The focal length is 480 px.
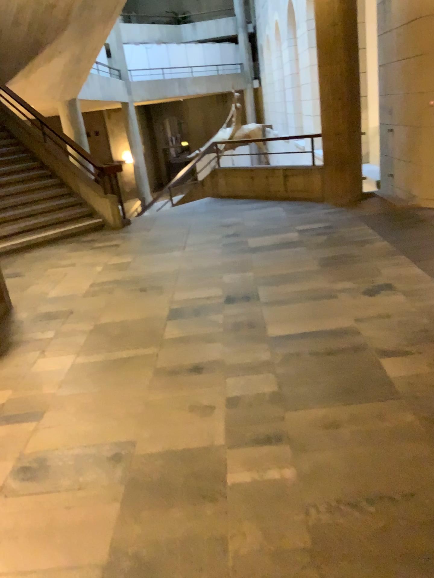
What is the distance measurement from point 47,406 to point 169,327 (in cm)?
112

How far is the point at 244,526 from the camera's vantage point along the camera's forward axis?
184cm

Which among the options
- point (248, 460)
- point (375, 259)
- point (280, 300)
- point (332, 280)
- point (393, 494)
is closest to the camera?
point (393, 494)

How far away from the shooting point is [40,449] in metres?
2.47

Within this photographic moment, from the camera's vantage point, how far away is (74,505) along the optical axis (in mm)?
2068

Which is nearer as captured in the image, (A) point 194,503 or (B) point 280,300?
(A) point 194,503

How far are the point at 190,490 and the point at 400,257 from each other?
309cm

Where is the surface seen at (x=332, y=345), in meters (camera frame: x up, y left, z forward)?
(-0.40, -0.74, 3.05)

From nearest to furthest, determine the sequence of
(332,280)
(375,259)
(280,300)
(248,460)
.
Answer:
(248,460), (280,300), (332,280), (375,259)

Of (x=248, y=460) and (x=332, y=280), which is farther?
(x=332, y=280)

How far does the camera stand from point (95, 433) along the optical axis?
8.31 feet

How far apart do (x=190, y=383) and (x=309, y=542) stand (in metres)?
1.29

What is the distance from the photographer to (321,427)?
232 centimetres

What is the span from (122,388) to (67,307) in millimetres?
1732

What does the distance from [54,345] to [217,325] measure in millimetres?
1254

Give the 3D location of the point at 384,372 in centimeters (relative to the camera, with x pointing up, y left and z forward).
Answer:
(-50, -93, 267)

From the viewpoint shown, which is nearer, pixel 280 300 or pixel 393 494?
pixel 393 494

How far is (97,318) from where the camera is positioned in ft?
13.4

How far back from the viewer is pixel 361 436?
221cm

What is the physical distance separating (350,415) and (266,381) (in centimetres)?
55

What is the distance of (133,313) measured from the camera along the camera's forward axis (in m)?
4.06

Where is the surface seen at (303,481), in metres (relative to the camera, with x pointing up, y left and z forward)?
(-0.83, -0.36, 2.01)

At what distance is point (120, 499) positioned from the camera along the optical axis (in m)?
2.06
